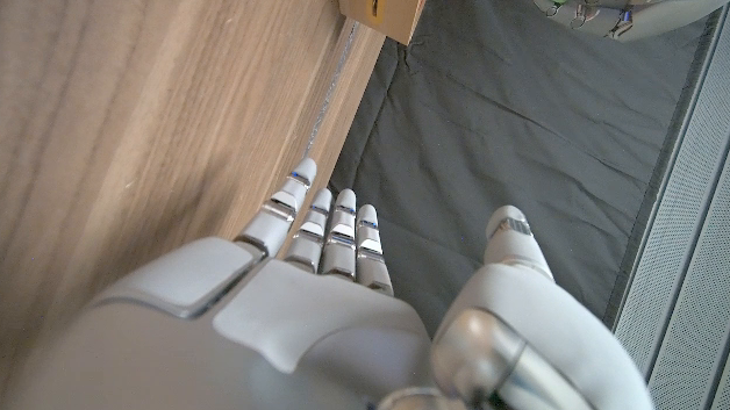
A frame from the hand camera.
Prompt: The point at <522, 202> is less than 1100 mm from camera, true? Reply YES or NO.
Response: YES

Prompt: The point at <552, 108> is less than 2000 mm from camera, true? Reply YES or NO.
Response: YES

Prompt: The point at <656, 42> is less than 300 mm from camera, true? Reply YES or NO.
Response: NO

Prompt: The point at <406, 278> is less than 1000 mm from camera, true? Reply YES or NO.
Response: YES

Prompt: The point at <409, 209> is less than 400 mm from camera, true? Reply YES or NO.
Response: NO

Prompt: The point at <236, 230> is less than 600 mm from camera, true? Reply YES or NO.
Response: YES

